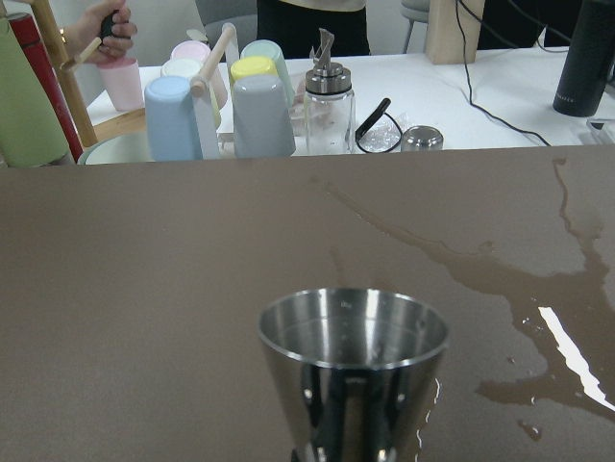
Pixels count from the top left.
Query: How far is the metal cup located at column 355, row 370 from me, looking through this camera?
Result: ~16.3 cm.
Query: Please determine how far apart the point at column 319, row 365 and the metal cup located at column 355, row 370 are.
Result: ~1.3 cm.
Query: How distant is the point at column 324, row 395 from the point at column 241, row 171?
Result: ~31.6 cm.
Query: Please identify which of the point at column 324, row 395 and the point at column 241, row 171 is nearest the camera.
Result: The point at column 324, row 395.
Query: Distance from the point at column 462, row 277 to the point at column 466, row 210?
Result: ~8.6 cm.
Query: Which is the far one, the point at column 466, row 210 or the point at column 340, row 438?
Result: The point at column 466, row 210.
